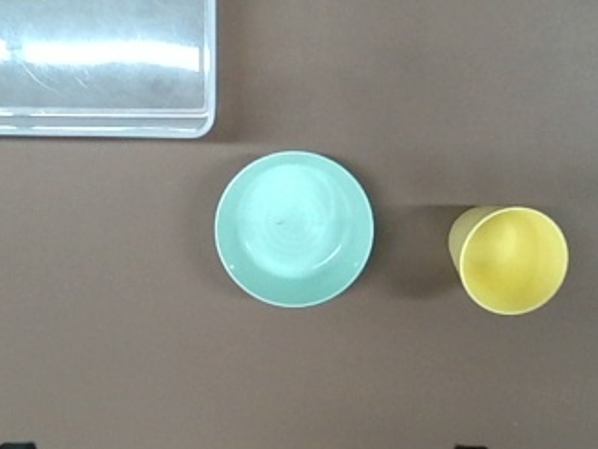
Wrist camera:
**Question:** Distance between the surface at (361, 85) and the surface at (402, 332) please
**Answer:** 8.1 inches

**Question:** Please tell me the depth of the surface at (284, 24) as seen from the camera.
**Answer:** 21.7 inches

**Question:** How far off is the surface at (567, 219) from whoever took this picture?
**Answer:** 22.8 inches

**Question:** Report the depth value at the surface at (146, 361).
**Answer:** 23.4 inches

